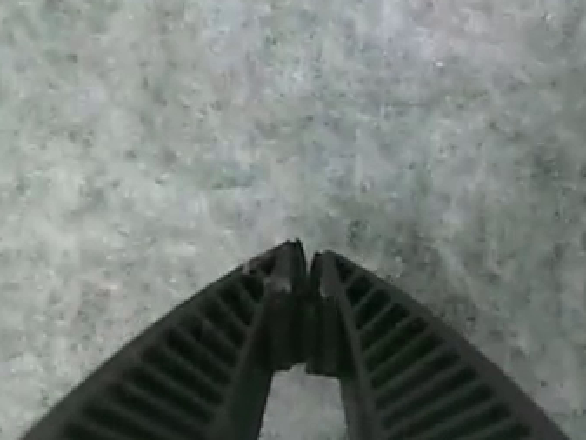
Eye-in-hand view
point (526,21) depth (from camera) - 13.7 cm
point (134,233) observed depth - 14.0 cm
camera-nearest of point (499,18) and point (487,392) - point (487,392)
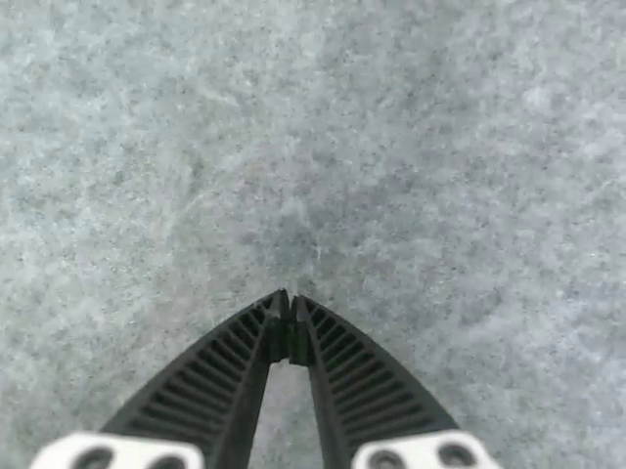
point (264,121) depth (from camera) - 16.2 cm
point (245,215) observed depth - 15.7 cm
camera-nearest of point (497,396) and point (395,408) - point (395,408)
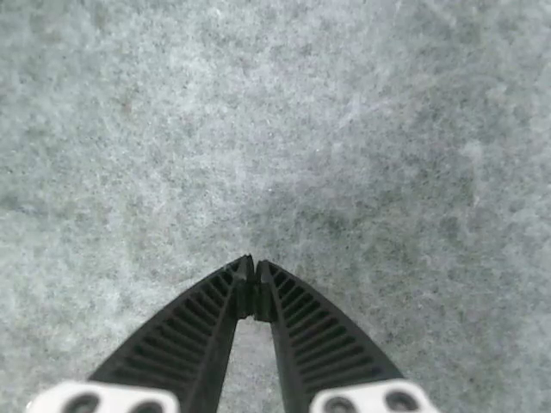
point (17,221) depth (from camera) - 14.5 cm
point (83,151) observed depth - 14.5 cm
